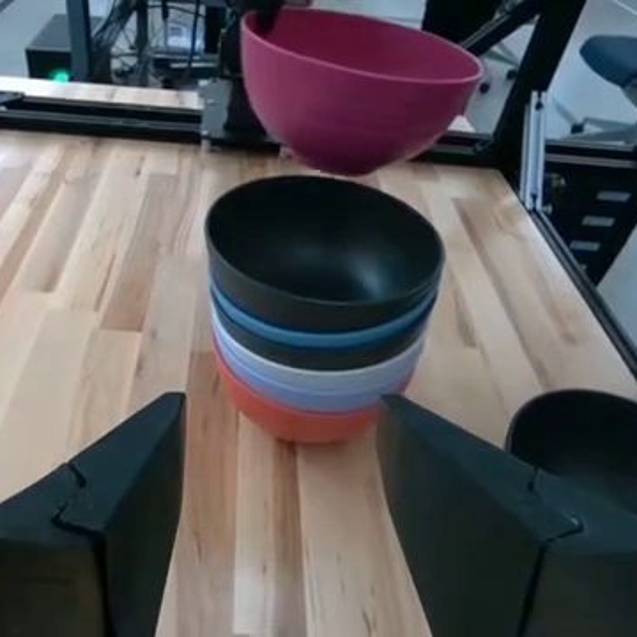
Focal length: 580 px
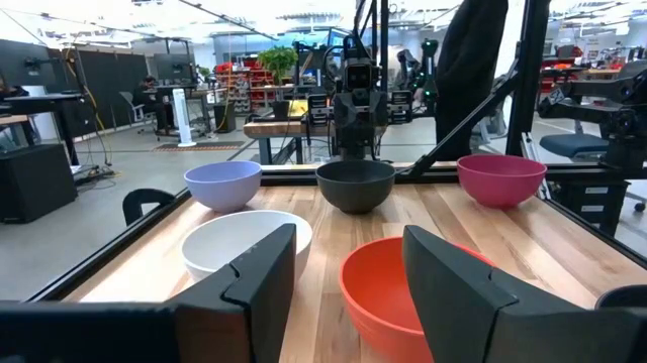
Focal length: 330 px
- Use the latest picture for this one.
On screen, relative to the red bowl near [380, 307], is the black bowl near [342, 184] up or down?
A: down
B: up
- B
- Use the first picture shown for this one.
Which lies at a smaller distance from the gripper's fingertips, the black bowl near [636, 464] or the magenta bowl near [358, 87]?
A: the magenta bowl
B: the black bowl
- A
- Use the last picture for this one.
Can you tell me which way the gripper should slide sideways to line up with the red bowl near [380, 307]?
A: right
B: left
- A
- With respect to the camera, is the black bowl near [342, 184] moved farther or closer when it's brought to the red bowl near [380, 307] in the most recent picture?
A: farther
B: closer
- B
